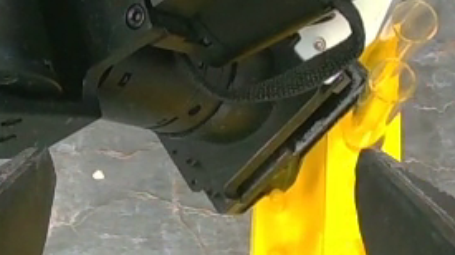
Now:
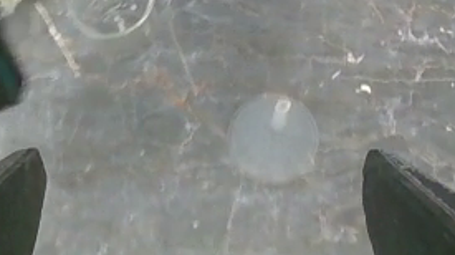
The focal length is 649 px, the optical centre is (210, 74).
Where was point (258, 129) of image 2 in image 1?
out of view
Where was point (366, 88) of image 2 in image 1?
out of view
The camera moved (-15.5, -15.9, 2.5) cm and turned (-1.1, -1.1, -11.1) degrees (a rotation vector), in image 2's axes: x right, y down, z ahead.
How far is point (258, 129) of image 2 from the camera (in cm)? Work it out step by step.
Same point in image 1: out of view, so can't triangulate
Depth by eye: about 46.4 cm
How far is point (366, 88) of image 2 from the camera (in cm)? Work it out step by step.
Same point in image 1: out of view, so can't triangulate
Depth by eye: about 47.0 cm
